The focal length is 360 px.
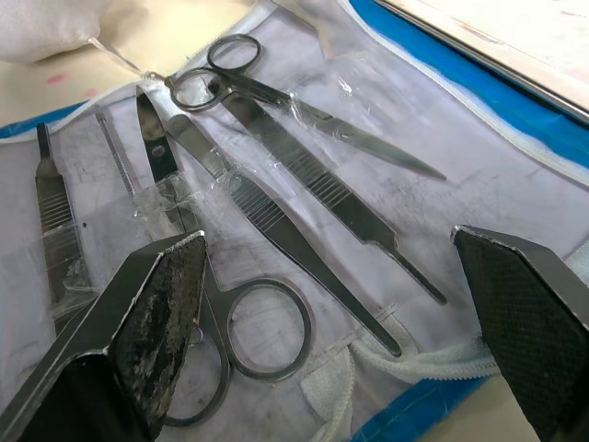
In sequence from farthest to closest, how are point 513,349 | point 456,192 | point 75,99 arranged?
point 75,99 → point 456,192 → point 513,349

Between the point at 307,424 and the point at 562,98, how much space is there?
12.2 cm

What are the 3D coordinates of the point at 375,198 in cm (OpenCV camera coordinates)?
(2.4, -0.6, 10.6)

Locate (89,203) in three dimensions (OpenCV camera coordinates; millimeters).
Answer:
(-67, -5, 118)

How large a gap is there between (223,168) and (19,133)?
0.091 m

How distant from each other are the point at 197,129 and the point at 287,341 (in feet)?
0.270

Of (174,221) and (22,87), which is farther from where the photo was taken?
(22,87)

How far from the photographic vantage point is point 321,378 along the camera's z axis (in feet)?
0.274

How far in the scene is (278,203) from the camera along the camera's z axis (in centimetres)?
11.0

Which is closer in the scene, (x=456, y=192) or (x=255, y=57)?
(x=456, y=192)

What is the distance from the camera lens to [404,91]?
0.411 ft

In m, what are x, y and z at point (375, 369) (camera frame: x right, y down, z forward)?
(0.019, 0.035, 0.083)

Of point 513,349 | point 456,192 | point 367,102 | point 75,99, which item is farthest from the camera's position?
point 75,99

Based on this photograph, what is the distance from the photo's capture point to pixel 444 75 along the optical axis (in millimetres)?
126

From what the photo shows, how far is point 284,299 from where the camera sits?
95mm

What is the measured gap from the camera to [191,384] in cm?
8.6

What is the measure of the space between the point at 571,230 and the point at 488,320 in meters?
0.035

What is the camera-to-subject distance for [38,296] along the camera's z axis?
0.335 feet

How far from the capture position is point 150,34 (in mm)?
177

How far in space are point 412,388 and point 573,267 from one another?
48mm

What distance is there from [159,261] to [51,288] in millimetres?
54

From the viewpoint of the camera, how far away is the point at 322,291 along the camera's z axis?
9.5cm

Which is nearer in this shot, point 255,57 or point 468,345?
point 468,345
